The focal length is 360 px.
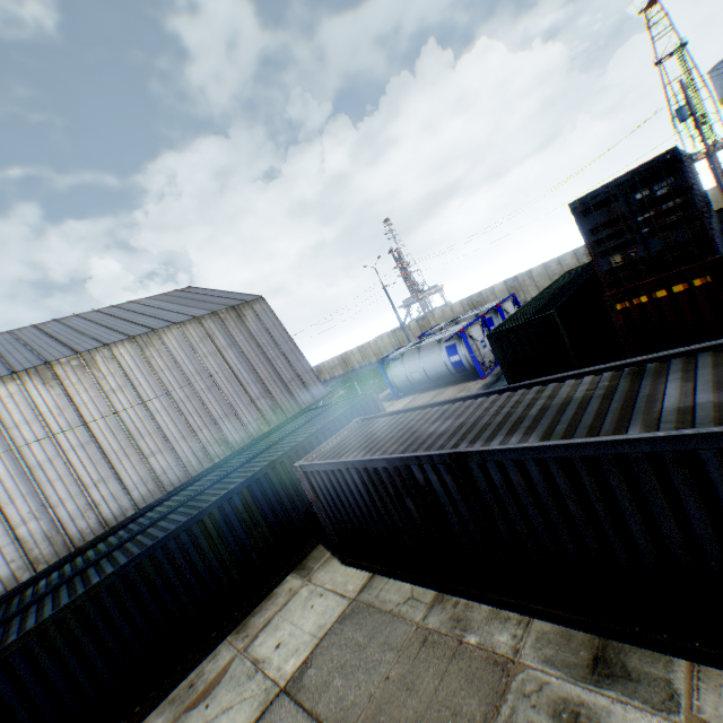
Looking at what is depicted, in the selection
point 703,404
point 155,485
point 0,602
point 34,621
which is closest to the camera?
point 703,404

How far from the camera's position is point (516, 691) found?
4926mm

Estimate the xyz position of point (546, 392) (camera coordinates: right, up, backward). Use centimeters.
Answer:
(327, -55, -641)

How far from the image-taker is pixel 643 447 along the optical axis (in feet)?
12.7

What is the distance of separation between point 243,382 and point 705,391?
24597 mm

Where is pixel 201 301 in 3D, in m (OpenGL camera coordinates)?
(-13.54, 5.12, -30.62)

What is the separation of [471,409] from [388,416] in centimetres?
302

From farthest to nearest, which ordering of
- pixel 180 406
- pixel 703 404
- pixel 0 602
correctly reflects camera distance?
pixel 180 406
pixel 0 602
pixel 703 404

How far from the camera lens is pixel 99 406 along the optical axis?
2038 cm

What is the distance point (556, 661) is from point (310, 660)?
4.57m

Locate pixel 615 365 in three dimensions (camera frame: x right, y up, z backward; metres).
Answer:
(4.15, -0.06, -5.91)

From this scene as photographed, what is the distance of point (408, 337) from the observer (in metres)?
31.7

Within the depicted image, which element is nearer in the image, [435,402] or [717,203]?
[435,402]

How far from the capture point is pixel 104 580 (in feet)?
25.8

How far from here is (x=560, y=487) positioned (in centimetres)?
468

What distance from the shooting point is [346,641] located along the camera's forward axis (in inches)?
281

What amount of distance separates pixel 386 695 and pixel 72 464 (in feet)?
65.5

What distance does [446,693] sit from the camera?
5.34 meters

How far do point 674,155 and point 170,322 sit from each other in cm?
2679

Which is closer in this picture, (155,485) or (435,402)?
(435,402)

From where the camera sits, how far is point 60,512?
1755 centimetres

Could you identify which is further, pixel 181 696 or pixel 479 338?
pixel 479 338

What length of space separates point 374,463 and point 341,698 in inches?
150
